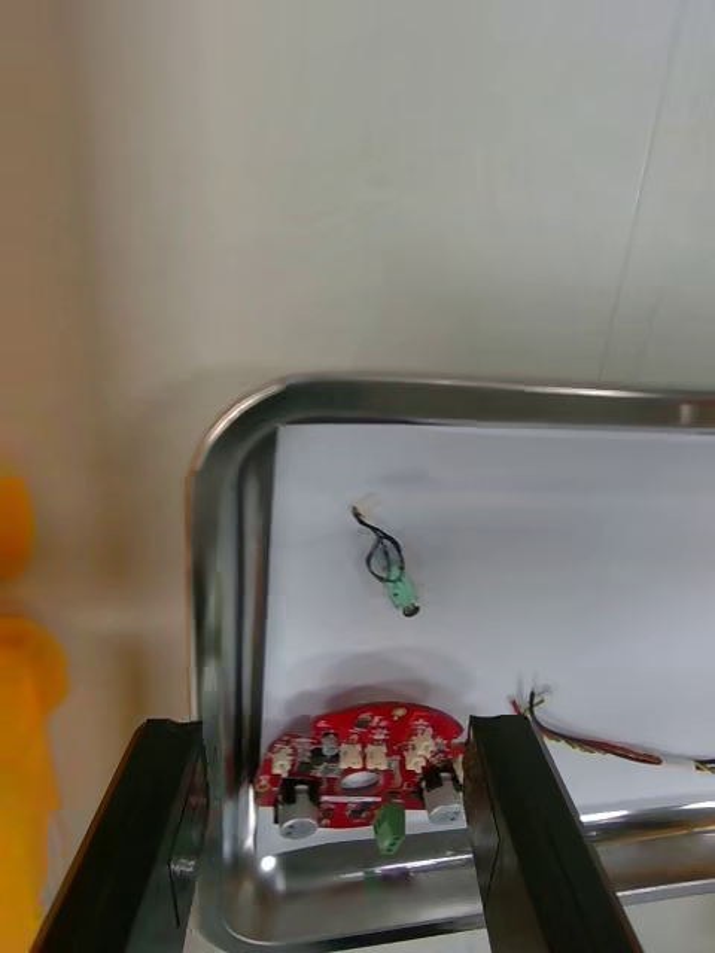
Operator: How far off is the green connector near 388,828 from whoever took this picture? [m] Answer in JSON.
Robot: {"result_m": 0.259}
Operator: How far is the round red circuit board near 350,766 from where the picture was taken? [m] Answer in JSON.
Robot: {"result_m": 0.235}
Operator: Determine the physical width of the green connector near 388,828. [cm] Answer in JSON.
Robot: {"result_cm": 1.4}
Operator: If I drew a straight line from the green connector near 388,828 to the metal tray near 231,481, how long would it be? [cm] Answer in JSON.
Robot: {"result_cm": 18.7}
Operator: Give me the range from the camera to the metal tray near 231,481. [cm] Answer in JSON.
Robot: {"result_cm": 17.3}
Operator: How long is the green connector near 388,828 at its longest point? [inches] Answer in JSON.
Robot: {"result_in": 1.0}
